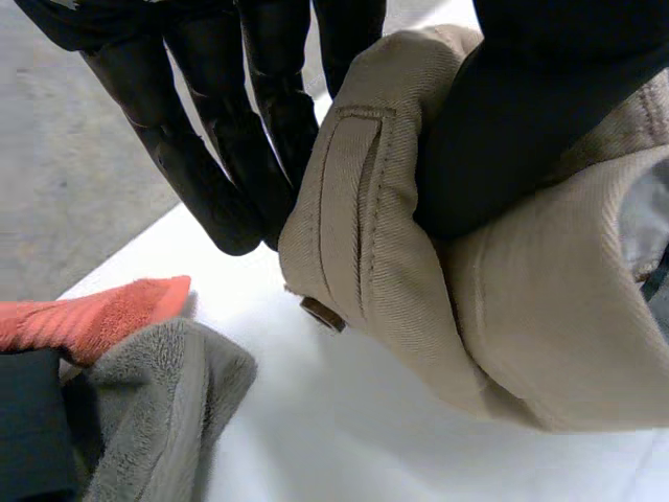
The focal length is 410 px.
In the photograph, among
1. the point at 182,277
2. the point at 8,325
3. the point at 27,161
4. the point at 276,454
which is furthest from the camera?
the point at 27,161

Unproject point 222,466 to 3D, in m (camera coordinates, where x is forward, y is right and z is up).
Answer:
(0.220, -0.061, -0.115)

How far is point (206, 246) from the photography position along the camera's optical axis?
0.43 meters

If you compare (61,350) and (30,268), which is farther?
(30,268)

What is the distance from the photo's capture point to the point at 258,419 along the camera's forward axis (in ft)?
0.77

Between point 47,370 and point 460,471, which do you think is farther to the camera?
point 47,370

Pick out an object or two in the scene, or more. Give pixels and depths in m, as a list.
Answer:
- grey fleece cloth (156, 407): 0.230 m

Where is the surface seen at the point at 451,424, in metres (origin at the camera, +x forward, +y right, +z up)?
(0.195, 0.055, -0.081)

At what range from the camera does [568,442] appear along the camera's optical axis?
176 mm

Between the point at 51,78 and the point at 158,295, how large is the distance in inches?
12.28

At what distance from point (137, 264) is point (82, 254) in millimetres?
88

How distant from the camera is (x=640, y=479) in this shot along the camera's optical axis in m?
0.16

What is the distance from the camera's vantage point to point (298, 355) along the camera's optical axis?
0.26 m

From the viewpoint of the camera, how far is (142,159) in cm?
52.0

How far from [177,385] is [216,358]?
3.0 cm

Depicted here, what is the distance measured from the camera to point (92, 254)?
518mm

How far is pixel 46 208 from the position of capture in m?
0.47

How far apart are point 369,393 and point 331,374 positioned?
0.091 ft
